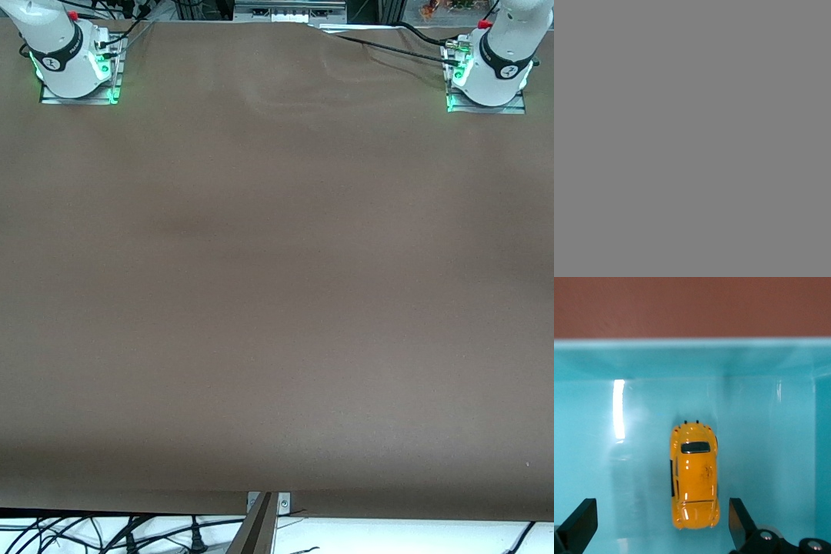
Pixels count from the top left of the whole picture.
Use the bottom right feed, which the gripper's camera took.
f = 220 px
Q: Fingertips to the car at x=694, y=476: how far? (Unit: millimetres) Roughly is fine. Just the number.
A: 39
